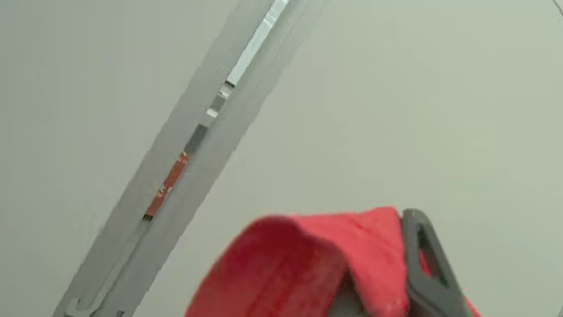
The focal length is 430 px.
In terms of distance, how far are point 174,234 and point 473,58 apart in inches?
20.32

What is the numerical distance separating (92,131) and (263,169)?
19.2 cm

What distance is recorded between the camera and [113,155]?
520 millimetres

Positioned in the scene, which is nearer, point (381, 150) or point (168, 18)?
point (168, 18)

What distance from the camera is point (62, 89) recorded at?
49.2cm

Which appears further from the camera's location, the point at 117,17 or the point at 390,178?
the point at 390,178

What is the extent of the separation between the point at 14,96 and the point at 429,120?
51.3cm

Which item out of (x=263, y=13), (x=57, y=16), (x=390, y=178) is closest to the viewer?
(x=57, y=16)

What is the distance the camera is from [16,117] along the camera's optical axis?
0.484m

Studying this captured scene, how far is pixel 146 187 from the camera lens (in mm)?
538

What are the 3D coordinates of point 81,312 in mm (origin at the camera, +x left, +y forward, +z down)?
(228, 542, 180)

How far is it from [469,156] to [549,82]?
0.227 metres

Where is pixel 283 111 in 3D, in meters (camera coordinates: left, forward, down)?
(-0.006, 0.575, -0.060)

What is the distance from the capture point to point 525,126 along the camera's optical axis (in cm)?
72.6

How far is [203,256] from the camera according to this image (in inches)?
22.52

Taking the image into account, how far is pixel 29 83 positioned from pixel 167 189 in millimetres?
170

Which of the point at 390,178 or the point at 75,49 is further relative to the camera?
the point at 390,178

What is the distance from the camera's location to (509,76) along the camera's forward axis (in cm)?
68.9

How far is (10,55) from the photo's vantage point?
473 mm

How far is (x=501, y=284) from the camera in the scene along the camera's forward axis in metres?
0.792

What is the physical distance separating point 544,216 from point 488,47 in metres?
0.391

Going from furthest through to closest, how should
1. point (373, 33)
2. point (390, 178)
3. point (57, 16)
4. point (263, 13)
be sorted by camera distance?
point (390, 178) → point (373, 33) → point (263, 13) → point (57, 16)

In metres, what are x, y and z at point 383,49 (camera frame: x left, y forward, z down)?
(-0.144, 0.604, -0.154)
